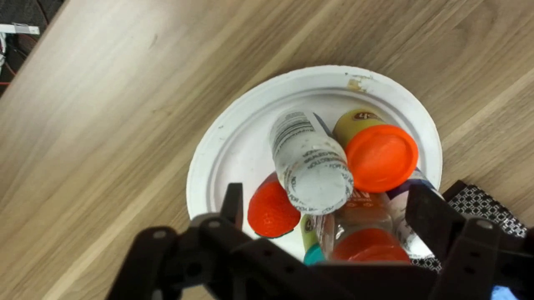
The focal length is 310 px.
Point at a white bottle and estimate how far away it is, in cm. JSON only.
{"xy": [316, 180], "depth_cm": 17.4}
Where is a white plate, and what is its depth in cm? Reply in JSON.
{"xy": [331, 88], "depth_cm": 21.9}
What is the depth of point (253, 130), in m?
0.243
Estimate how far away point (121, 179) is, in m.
0.256
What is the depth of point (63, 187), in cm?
25.4
